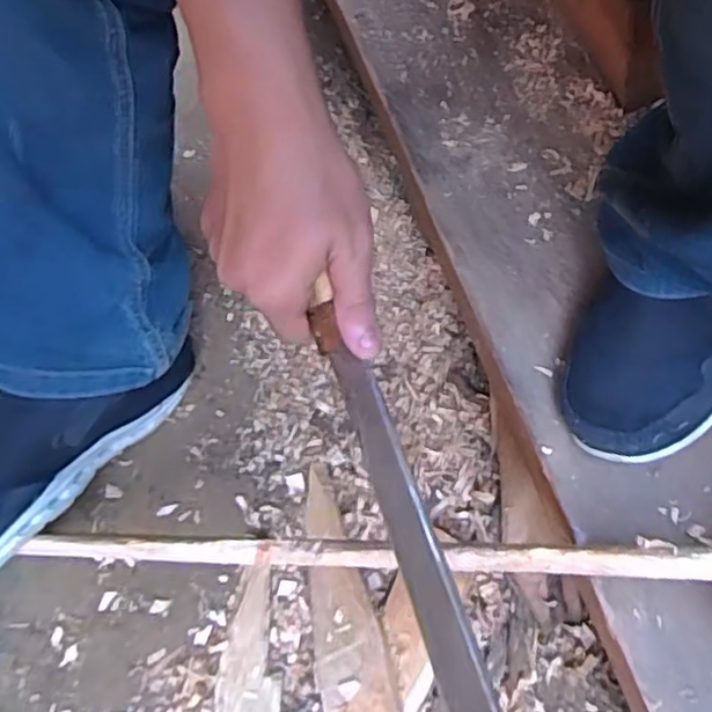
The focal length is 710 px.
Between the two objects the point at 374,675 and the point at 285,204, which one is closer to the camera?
the point at 285,204

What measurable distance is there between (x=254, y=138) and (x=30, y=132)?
16.5 centimetres

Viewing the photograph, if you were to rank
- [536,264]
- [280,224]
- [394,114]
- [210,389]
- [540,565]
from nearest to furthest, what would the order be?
[280,224] → [540,565] → [536,264] → [394,114] → [210,389]

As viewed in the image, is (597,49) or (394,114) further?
(394,114)

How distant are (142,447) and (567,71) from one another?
1.599 ft

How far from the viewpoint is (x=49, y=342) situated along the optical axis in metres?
0.530

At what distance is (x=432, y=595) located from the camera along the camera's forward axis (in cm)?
35.5

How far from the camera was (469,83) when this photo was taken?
57.6cm

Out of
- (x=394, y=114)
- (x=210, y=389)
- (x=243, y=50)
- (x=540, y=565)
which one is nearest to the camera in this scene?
(x=243, y=50)

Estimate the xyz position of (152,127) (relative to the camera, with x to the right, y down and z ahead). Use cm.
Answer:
(-12.5, -14.6, 45.0)

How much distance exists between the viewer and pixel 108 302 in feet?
1.729

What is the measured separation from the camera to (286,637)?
66.6 centimetres

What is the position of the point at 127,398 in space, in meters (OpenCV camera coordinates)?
(-0.169, 0.023, 0.602)

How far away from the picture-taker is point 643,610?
1.482 feet

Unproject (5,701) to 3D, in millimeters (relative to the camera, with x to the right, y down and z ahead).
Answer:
(-239, 231, 620)

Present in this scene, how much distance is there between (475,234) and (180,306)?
234 millimetres

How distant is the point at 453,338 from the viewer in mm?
714

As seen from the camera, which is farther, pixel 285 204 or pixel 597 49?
pixel 597 49

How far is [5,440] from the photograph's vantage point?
1.817 feet

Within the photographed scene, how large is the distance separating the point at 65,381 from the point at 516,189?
14.16 inches

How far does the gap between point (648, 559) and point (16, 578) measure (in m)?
0.477

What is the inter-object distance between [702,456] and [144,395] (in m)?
0.424

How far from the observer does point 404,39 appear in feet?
1.982
